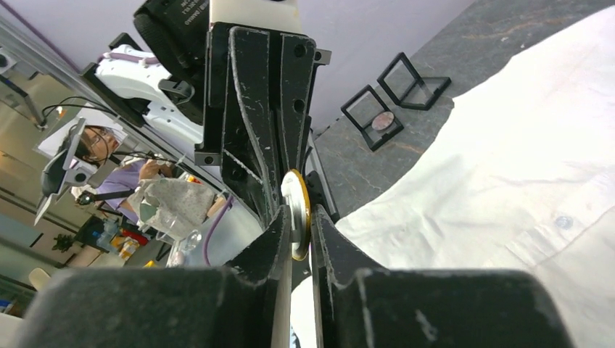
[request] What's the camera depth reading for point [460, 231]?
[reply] 0.347 m
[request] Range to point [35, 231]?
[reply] 4.595 m
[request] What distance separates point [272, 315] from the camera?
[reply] 0.062 m
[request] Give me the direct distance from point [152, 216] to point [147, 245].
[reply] 3.331 m
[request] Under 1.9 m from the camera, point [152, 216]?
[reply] yes
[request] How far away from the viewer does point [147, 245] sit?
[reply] 3.749 m
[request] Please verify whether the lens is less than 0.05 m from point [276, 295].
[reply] no
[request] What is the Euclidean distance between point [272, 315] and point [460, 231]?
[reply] 0.338 m
